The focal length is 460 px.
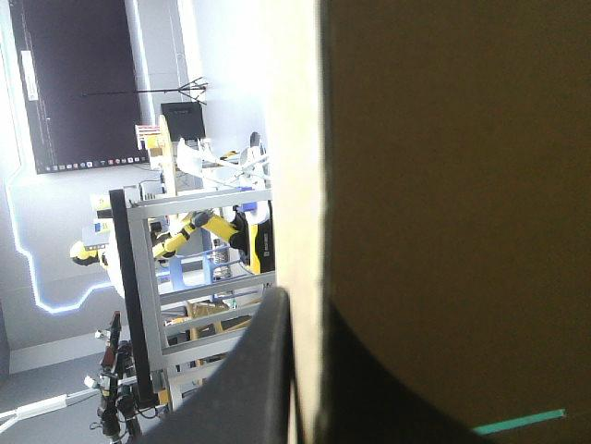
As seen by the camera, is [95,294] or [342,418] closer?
[342,418]

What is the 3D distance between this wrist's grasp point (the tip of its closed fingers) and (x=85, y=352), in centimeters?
484.8

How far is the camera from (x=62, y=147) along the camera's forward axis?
3967 mm

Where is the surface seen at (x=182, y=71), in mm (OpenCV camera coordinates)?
(-985, -1147, 4120)

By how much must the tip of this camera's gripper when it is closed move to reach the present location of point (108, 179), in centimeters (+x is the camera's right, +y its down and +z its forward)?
(-165.3, -20.6, 401.2)

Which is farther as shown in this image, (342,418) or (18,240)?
(18,240)

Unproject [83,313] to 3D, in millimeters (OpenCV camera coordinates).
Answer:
(-1936, 1058, 4282)

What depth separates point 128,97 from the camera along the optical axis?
4.054 meters

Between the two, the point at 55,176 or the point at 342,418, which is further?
the point at 55,176

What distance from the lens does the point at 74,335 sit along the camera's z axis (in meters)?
4.295

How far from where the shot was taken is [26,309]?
162.82 inches

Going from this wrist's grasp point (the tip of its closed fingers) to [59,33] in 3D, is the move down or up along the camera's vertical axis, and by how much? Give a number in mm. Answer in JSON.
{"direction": "up", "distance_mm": 1406}

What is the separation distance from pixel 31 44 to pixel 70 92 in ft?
1.490

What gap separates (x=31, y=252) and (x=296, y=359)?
4594mm

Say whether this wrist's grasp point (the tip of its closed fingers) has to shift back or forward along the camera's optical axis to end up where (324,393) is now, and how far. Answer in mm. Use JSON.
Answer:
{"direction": "back", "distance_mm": 49}

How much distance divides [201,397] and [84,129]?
4.355 m

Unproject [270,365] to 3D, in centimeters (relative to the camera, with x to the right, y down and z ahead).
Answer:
(-0.4, 2.9, 8.0)

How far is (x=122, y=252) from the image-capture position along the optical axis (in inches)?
43.25

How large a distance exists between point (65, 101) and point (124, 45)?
690 millimetres

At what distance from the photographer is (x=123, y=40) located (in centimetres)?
397.6

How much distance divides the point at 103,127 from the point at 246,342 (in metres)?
4.323

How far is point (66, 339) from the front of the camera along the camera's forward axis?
13.990 feet

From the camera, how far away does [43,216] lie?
403.6 centimetres

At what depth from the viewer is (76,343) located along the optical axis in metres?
4.286
